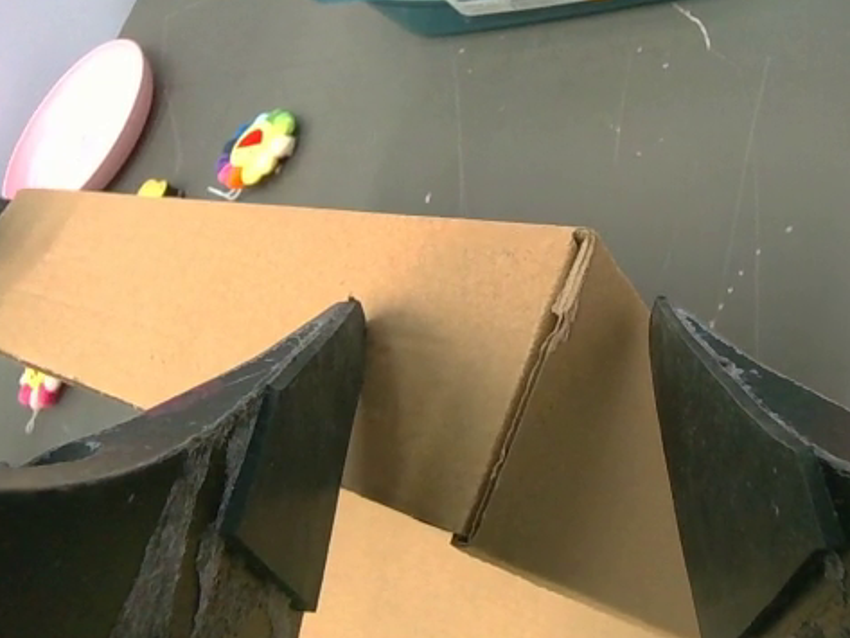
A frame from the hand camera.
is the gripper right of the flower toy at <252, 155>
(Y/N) Y
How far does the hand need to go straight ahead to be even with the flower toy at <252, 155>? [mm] 278 mm
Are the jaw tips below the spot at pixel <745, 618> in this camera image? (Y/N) N
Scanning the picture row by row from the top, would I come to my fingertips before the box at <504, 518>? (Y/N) Y
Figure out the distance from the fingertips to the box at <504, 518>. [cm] 4.1 cm
